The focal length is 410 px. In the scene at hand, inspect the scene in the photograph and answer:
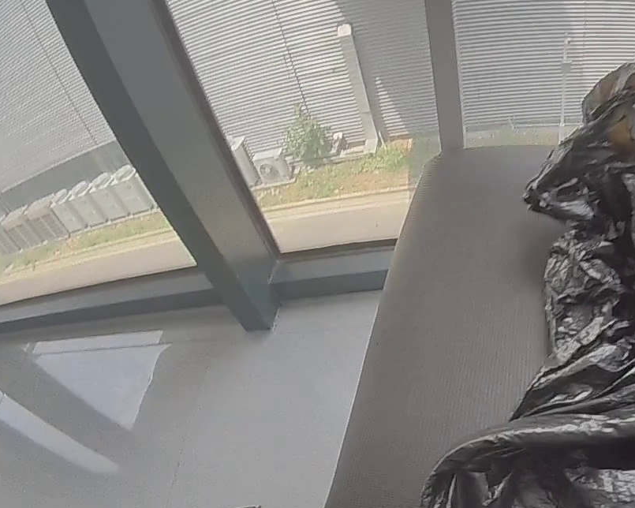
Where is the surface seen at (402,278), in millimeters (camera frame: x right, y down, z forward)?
(55, 16, 265)

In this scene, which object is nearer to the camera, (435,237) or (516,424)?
(516,424)

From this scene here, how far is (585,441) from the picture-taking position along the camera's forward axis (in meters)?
0.11

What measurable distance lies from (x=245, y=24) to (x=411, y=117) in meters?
0.30

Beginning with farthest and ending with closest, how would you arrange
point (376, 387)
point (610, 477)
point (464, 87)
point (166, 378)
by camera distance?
point (166, 378) → point (464, 87) → point (376, 387) → point (610, 477)

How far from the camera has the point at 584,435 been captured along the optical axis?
4.43 inches

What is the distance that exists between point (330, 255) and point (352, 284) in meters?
0.09

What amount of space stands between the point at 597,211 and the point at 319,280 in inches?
27.97

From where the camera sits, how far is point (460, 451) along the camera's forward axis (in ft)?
0.42

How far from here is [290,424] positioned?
2.290 ft

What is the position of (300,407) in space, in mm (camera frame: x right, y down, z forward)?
(-38, 274, 717)

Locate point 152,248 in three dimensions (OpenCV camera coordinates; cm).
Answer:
(-41.1, -2.0, 103.3)

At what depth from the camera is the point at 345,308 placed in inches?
33.82

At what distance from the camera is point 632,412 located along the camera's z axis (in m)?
0.11

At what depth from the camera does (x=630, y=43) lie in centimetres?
45.6

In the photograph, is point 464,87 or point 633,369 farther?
point 464,87

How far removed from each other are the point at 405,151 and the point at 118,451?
32.10 inches

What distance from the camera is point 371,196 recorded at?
32.20 inches

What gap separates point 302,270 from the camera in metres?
0.90

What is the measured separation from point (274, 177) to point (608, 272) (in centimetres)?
70.3

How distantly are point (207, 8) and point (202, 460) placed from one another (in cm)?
74.9

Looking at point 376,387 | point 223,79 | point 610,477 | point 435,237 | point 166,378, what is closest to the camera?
point 610,477

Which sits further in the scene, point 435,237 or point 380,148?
point 380,148
